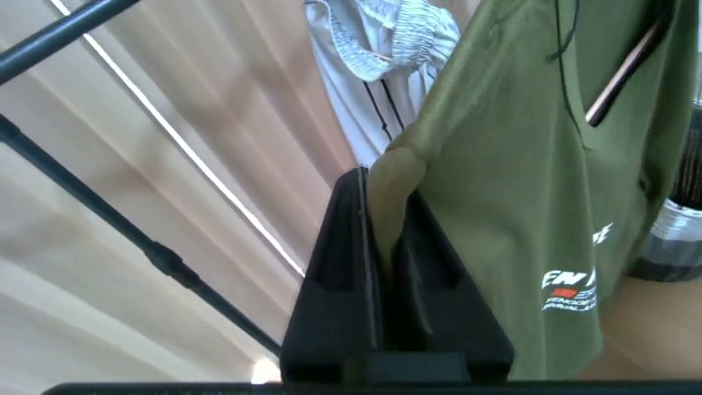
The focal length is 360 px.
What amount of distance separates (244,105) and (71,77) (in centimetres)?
26.7

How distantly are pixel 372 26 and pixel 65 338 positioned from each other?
2.870 feet

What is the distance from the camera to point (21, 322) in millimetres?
699

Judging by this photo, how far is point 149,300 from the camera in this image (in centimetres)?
80.2

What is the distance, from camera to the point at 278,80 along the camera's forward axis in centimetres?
70.1

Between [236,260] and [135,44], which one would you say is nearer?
[135,44]

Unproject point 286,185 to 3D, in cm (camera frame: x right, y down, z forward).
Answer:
(-14.1, -2.3, 82.6)

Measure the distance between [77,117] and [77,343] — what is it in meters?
0.516

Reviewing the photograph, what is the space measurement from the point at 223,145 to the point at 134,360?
0.596 m

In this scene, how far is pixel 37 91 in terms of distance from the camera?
540 millimetres

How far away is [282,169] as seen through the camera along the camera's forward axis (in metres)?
0.799

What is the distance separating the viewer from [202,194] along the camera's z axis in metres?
0.739

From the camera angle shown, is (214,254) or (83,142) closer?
(83,142)

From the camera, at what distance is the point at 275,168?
2.594 feet

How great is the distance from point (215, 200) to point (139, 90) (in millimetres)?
255

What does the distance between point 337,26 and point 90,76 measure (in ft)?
1.329

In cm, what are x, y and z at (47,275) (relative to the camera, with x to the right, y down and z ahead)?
(-57.4, 15.4, 67.9)

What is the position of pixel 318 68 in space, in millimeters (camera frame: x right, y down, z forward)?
(-59, -257, 724)

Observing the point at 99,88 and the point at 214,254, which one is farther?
the point at 214,254

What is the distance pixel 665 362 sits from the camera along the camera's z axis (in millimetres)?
830

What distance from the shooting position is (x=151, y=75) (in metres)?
0.597
